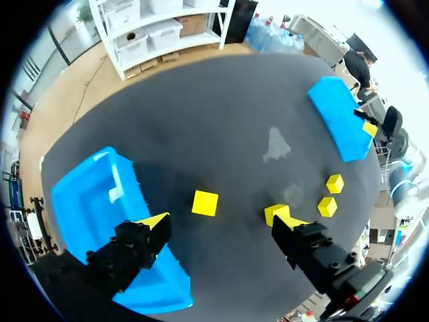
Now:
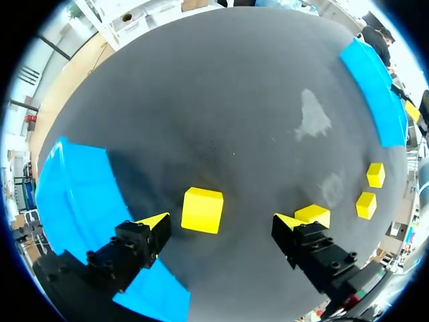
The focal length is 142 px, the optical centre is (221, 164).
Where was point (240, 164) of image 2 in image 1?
[226, 176]
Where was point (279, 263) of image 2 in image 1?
[257, 250]
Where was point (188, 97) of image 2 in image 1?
[194, 132]
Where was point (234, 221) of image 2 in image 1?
[223, 214]
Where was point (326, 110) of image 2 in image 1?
[288, 140]
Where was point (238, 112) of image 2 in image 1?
[225, 144]
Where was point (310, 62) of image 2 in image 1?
[279, 104]
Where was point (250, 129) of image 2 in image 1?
[233, 155]
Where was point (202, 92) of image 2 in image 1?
[203, 130]
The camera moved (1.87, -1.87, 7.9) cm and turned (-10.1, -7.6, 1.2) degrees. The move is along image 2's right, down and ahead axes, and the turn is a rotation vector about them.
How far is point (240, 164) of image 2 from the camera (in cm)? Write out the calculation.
In image 1: (226, 176)
Lens distortion: small
With the camera's turn undone = (226, 176) rotated by (10.1, 7.6, -1.2) degrees = (245, 151)
Disparity in y = 151 − 164 = -13 px
Pixels from centre = 151 − 164 = -13 px
Depth = (focal length × move down − pixels from centre × move ahead) / disparity = (142 × (-1.87) − (-13) × 7.9) / (-13) = (-265.54 − (-102.7)) / (-13) = -162.84 / (-13) = 12.5 cm
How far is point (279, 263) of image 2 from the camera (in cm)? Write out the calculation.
In image 1: (257, 250)
Lens distortion: too large to triangulate
Depth by eye ≈ 13.5 cm
